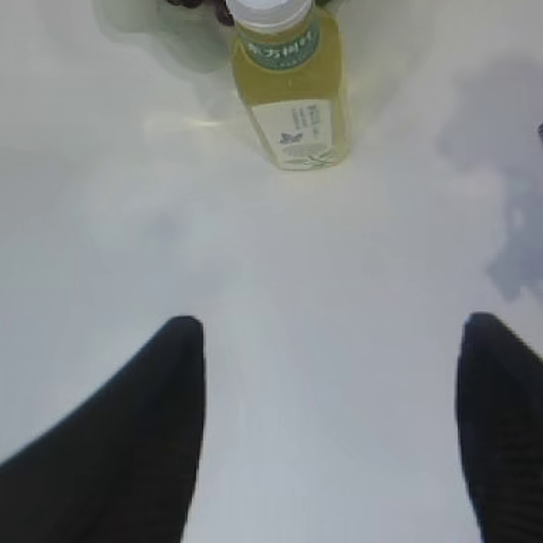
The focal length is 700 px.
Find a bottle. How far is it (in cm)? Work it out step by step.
Location: (289, 53)
Edges: (232, 59), (341, 46)
Apparent span = sqrt((341 - 232)^2 + (59 - 46)^2) = 110 px
Physical span ≈ 5.8 cm
Distance = focal length * physical span / apparent span = 700 * 5.8 / 110 = 36.9 cm
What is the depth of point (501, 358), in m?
0.101
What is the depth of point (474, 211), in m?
0.478
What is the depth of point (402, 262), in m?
0.472
